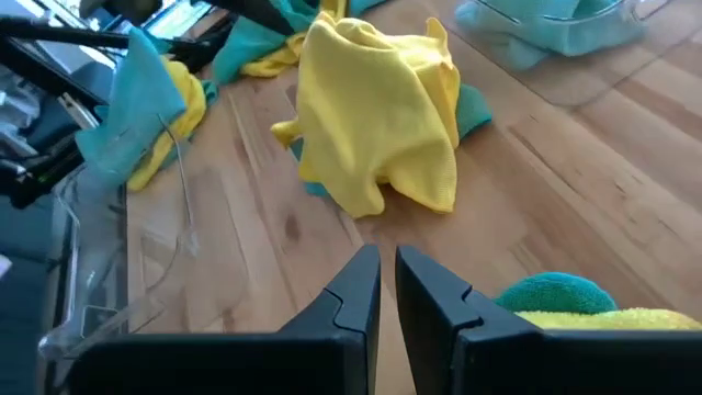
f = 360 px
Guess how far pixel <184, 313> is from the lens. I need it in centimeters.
41.2

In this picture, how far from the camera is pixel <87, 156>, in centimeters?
57.4

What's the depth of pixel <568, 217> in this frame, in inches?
11.2

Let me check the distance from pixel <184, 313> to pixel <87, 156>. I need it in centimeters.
35.3

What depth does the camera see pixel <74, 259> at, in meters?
0.553

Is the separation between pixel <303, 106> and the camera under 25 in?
yes

